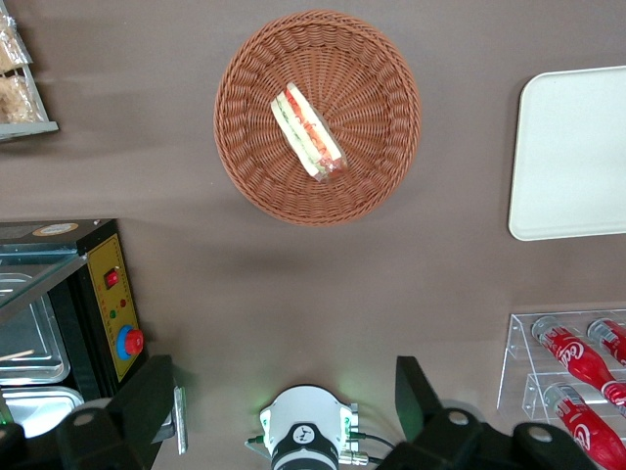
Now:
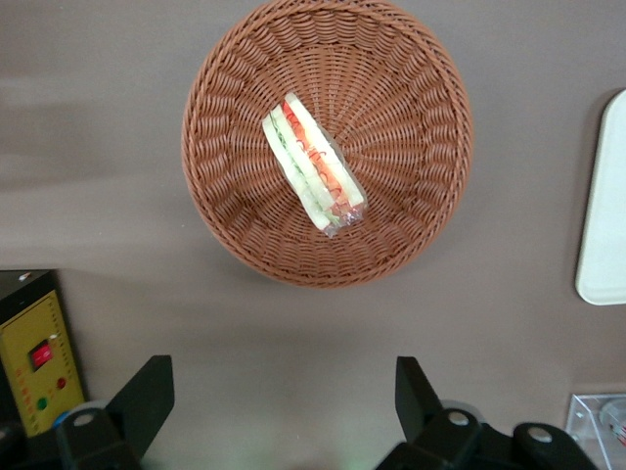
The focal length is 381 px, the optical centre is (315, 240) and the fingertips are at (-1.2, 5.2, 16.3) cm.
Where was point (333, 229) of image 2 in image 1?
[321, 176]
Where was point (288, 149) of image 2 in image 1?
[289, 122]
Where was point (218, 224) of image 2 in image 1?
[240, 179]
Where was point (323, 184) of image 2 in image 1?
[314, 146]
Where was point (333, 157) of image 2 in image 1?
[320, 127]
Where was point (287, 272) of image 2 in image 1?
[289, 214]
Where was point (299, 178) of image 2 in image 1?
[297, 142]
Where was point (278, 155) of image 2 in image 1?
[282, 127]
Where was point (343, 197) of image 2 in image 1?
[328, 153]
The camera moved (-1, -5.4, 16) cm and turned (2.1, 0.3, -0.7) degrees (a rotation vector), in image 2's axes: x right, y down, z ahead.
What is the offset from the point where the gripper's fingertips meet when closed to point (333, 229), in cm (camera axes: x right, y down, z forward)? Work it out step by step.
Match in image 1: (321, 176)
Lens distortion: small
With the camera's turn undone = (321, 176) rotated by (-2.1, -0.3, 0.7) degrees = (320, 190)
Shift in y = 190 − 229 = -39 px
Pixels from centre = 190 − 240 = -50 px
Depth = (focal length × move down − pixels from centre × move ahead) ÷ shift = (381 × (-5.4) − (-50) × 16) ÷ (-39) = (-2057.4 − (-800)) ÷ (-39) = -1257.4 ÷ (-39) = 32.2 cm
Right of the camera = (x − centre x) × depth ÷ focal length = (333 − 315) × 32.2 ÷ 381 = 1.5 cm
Down from the camera = (y − centre y) × depth ÷ focal length = (229 − 240) × 32.2 ÷ 381 = -0.9 cm
From the fingertips = (right, down, depth) − fingertips = (1.5, -0.9, 32.2) − (-1.2, 5.2, 16.3) = (2.7, -6.1, 15.9) cm
Between the fingers? no
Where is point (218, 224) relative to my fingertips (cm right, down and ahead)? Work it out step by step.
Match in image 1: (240, 179)
Lens distortion: small
With the camera's turn undone = (240, 179) rotated by (-2.1, -0.3, 0.7) degrees = (239, 192)
Shift in y = 192 − 224 = -32 px
Pixels from centre = 192 − 240 = -48 px
Depth = (focal length × move down − pixels from centre × move ahead) ÷ shift = (381 × (-5.4) − (-48) × 16) ÷ (-32) = (-2057.4 − (-768)) ÷ (-32) = -1289.4 ÷ (-32) = 40.3 cm
Right of the camera = (x − centre x) × depth ÷ focal length = (218 − 315) × 40.3 ÷ 381 = -10.3 cm
Down from the camera = (y − centre y) × depth ÷ focal length = (224 − 240) × 40.3 ÷ 381 = -1.7 cm
From the fingertips = (right, down, depth) − fingertips = (-10.3, -1.7, 40.3) − (-1.2, 5.2, 16.3) = (-9.1, -6.9, 24.0) cm
Between the fingers? no
